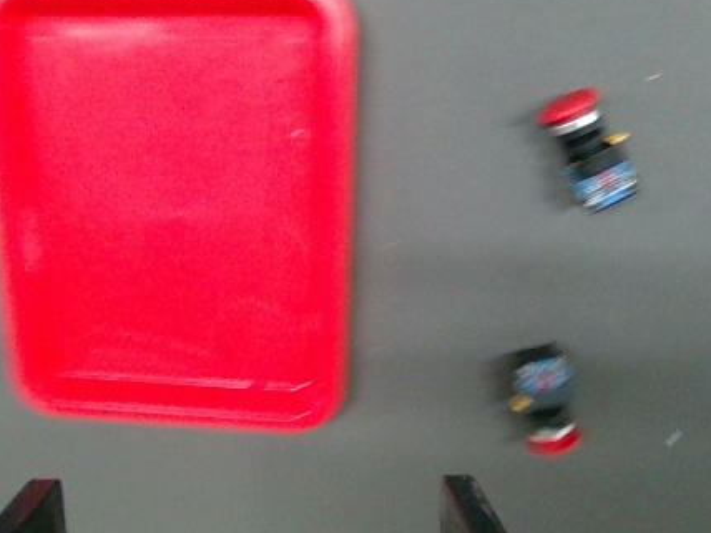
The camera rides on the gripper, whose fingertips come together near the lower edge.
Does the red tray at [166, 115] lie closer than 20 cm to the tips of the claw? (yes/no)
No.

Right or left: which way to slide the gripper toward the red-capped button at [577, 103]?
Aligning the TCP with the red-capped button at [577, 103] requires a shift to the right.

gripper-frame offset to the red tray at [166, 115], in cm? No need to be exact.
The fingertips will meet the red tray at [166, 115] after a gripper-frame move of 9 cm to the left, 15 cm up and 32 cm forward.

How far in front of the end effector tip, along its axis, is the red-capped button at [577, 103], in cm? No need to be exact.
The along-axis distance from the fingertips to the red-capped button at [577, 103] works out to 27 cm.

